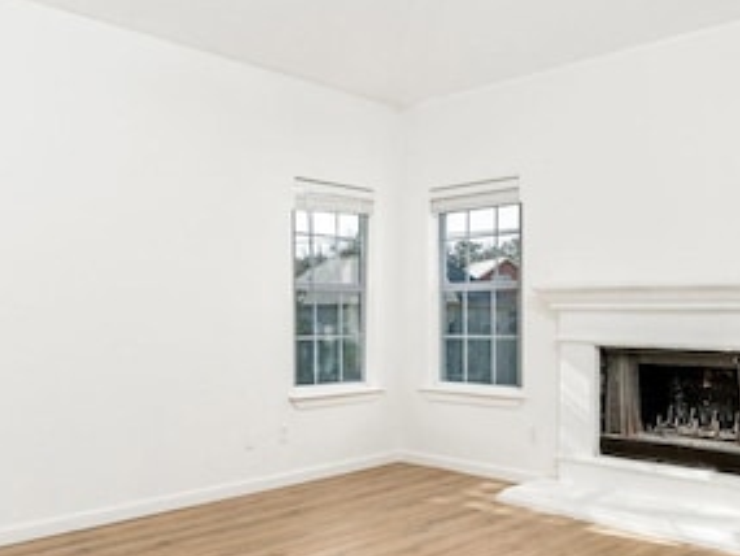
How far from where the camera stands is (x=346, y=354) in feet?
18.6

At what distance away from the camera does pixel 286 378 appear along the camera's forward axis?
5.14 metres

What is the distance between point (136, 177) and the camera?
4406mm

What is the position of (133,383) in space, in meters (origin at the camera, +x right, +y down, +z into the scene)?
(-1.34, 0.60, 4.31)

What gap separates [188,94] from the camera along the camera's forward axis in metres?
4.69

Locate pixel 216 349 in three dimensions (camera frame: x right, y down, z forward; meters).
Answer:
(-0.95, 0.45, 4.74)

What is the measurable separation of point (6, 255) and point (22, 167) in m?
0.46

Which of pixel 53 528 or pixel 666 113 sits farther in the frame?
pixel 666 113

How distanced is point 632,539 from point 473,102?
3154 mm

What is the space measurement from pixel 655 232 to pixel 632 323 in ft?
1.83

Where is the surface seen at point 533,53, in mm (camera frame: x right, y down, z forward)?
(991, -1353, 4878)

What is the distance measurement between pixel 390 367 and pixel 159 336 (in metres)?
2.03

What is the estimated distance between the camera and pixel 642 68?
4.75 meters

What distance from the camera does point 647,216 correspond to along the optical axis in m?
4.72

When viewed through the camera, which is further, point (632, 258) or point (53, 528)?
point (632, 258)

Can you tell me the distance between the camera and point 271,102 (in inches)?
204

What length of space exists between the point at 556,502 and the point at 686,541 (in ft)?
2.48

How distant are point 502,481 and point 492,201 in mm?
1948

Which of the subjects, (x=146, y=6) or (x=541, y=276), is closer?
(x=146, y=6)

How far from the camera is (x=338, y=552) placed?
3624 millimetres

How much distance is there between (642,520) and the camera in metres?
4.05
